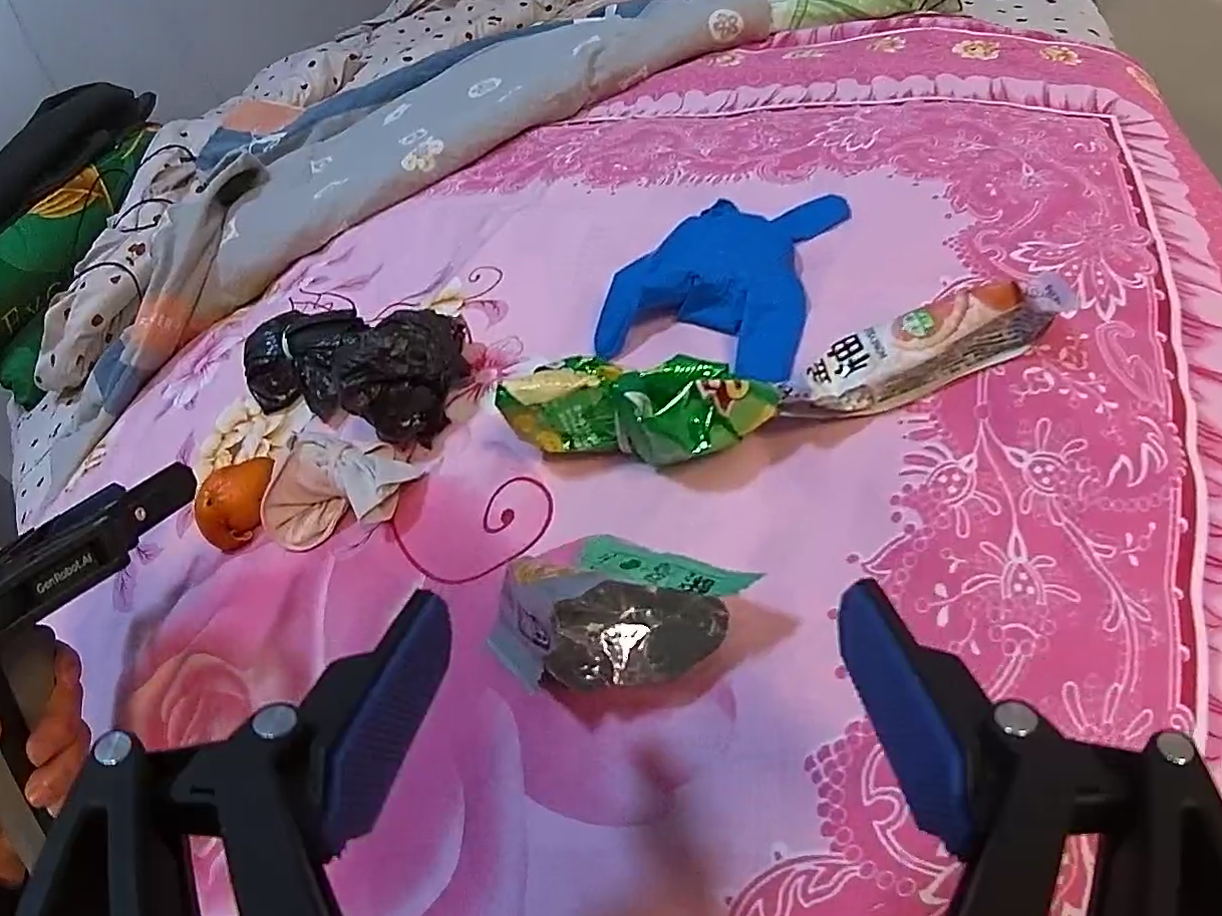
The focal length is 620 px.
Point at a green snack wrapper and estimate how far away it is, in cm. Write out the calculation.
Location: (679, 410)
Edge pixels: (502, 412), (777, 409)
Apparent size = √((777 − 502)² + (412 − 409)²) = 275 px
True size ≈ 10.5 cm
Distance = focal length × true size / apparent size = 620 × 10.5 / 275 = 23.7 cm
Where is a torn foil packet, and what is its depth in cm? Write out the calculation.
Location: (601, 610)
Edge pixels: (501, 594), (716, 648)
Apparent size = √((716 − 501)² + (648 − 594)²) = 222 px
True size ≈ 6.6 cm
Distance = focal length × true size / apparent size = 620 × 6.6 / 222 = 18.4 cm
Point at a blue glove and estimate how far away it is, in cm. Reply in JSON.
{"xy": [723, 270], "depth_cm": 28.6}
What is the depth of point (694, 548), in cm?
21.8
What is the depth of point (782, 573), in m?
0.198
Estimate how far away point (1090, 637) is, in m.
0.144
